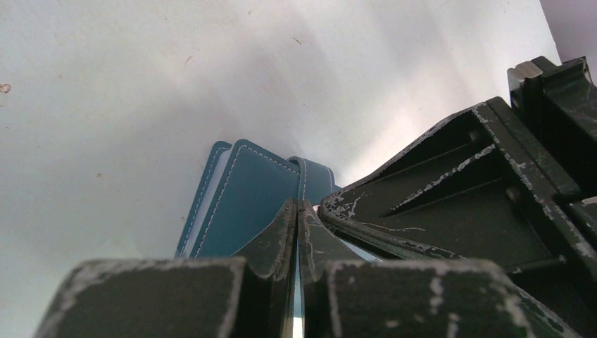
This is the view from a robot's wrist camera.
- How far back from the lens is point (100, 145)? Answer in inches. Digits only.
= 5.2
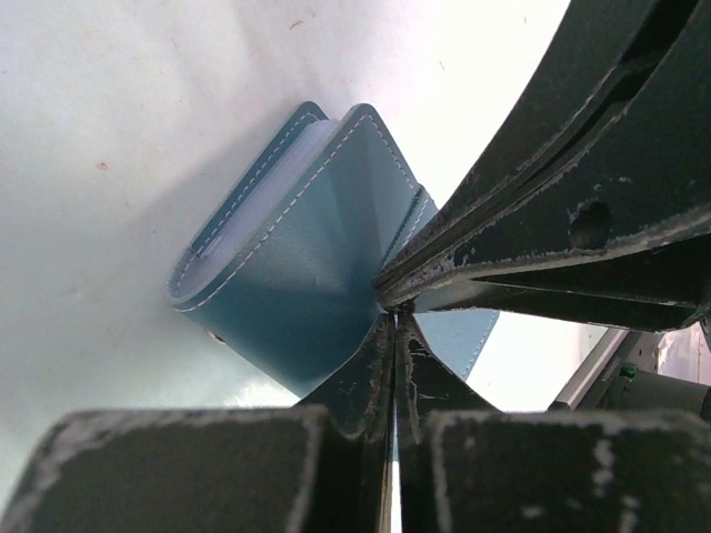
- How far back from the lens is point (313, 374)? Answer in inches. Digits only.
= 5.4
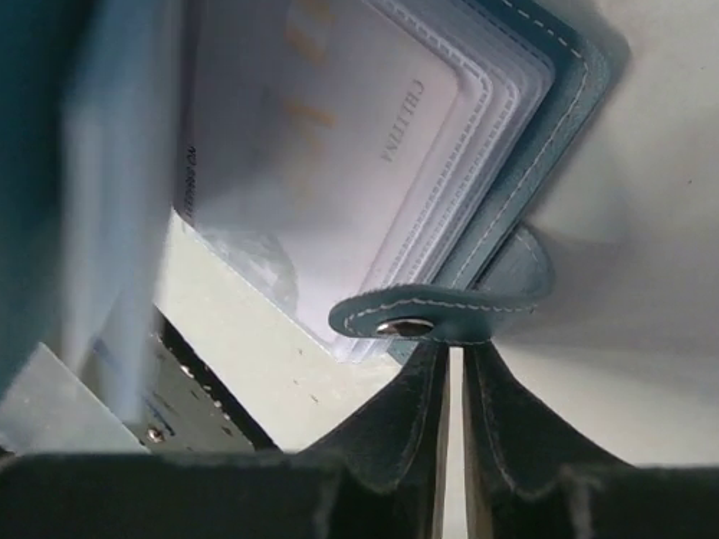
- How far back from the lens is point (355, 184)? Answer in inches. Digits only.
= 4.6
